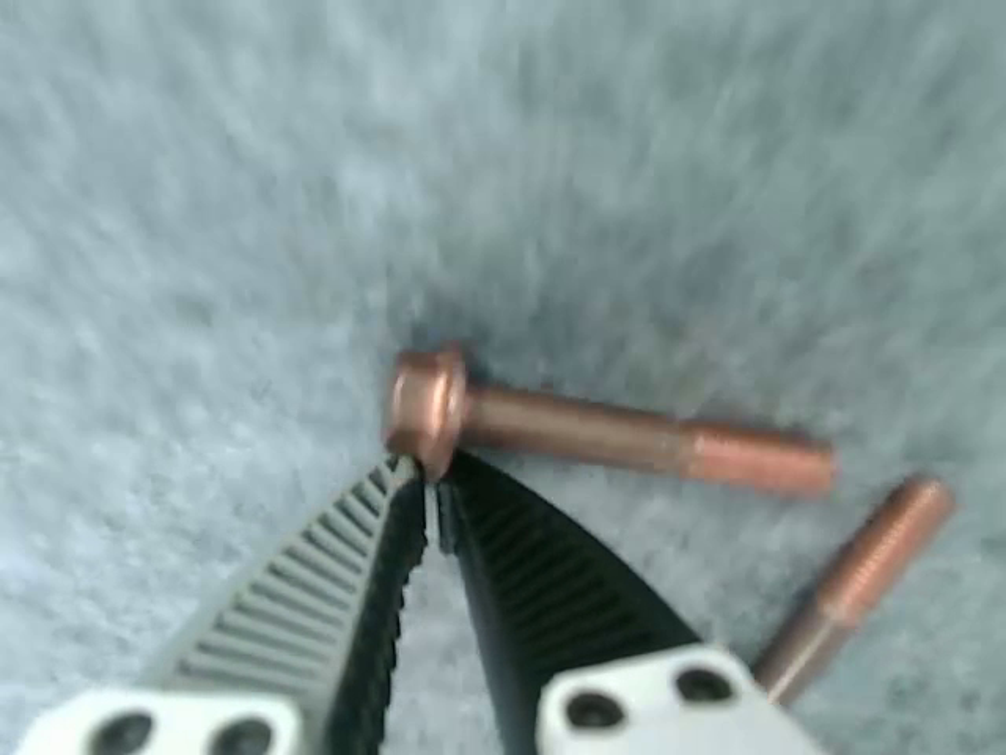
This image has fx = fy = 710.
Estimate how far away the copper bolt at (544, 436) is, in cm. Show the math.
True size ~ 6.3 cm
Edge pixels: (389, 398), (767, 492)
Size in pixels = sqrt((767 - 389)**2 + (492 - 398)**2) = 390 px
Depth = focal length * true size / size in pixels = 710 * 6.3 / 390 = 11.5 cm
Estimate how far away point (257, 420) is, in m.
0.109
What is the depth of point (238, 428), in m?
0.110
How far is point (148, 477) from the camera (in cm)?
11.4
